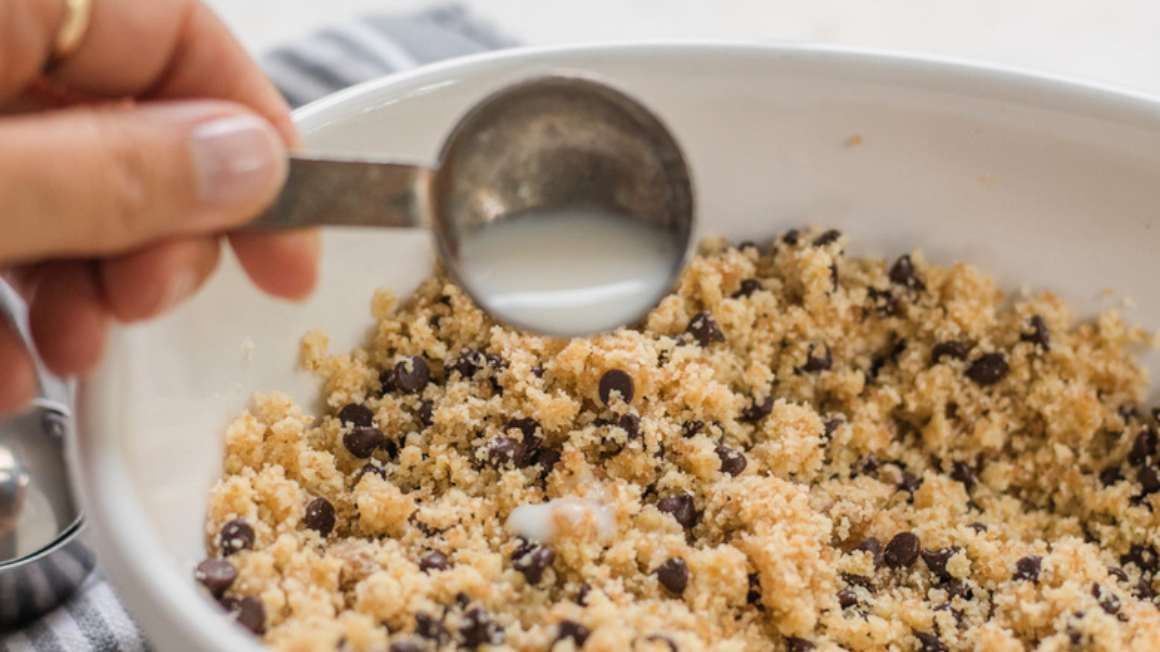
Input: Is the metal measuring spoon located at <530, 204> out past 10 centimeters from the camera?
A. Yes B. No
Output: A.
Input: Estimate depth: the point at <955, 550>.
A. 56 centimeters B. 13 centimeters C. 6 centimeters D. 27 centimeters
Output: D.
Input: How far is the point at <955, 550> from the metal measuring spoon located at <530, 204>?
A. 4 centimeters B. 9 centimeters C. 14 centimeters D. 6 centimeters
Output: B.
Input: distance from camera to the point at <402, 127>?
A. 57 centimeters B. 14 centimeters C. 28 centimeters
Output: C.
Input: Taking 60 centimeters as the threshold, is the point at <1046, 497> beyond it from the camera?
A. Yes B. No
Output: B.
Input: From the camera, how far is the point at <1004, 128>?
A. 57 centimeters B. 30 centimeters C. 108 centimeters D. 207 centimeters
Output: B.
